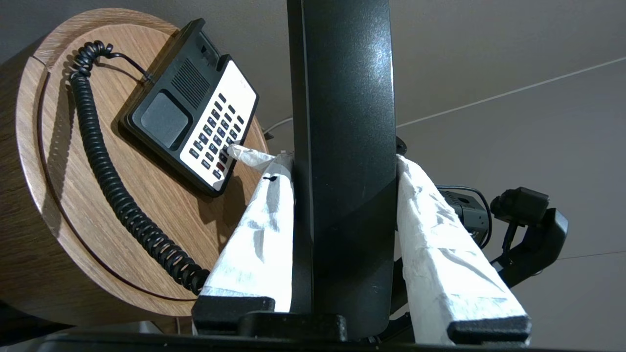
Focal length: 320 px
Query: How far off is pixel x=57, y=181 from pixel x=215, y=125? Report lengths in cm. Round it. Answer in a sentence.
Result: They're about 20 centimetres apart.
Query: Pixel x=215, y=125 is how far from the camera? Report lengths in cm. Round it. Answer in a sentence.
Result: The depth is 44 centimetres.
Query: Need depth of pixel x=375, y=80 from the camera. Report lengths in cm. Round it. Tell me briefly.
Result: Estimated at 10 centimetres.
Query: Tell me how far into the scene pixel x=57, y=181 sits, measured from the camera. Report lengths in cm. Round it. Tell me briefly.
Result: Approximately 29 centimetres.
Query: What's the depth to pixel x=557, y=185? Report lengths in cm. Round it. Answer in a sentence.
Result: It's about 90 centimetres away.
